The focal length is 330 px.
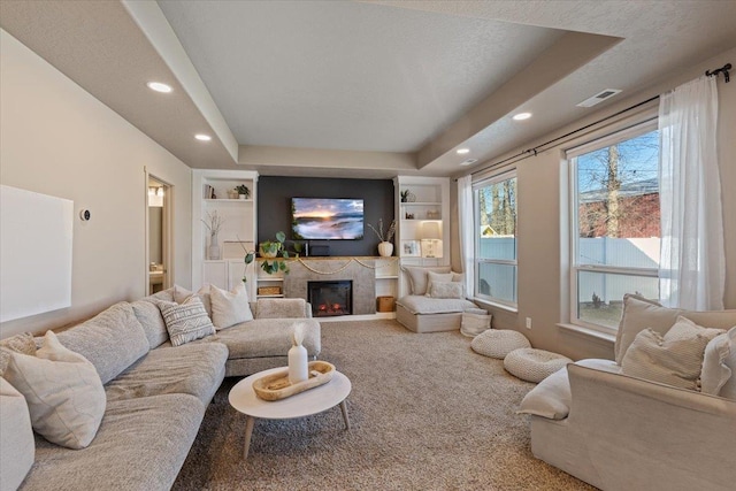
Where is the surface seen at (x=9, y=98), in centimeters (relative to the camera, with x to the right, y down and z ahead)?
(-195, -80, 182)

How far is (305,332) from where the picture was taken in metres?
2.99

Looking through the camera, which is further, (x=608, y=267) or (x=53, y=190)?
(x=608, y=267)

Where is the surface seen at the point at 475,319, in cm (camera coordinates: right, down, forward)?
(147, 100, 456)

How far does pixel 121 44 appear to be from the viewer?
6.18 ft

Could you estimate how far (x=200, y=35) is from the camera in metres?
2.27

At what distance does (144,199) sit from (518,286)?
4.32m

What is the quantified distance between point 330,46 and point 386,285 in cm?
423

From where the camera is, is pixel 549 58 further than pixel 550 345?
No

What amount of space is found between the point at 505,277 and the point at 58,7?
4772 mm

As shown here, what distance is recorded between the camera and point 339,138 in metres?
4.53

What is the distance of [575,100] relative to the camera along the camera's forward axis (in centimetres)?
273

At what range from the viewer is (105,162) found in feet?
9.03

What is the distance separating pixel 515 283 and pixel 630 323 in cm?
215

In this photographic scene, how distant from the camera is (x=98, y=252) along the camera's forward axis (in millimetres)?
2689

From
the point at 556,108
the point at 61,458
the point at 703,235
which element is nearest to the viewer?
the point at 61,458

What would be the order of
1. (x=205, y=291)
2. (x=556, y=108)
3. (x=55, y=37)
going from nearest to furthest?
(x=55, y=37) → (x=556, y=108) → (x=205, y=291)

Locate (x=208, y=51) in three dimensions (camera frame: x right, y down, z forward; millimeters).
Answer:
(-1174, -1433, 2463)

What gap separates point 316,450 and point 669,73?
135 inches

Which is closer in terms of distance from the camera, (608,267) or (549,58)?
(549,58)

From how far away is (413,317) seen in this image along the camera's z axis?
15.9 feet

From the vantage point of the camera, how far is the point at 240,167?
5.09m

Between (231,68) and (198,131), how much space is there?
3.16 ft
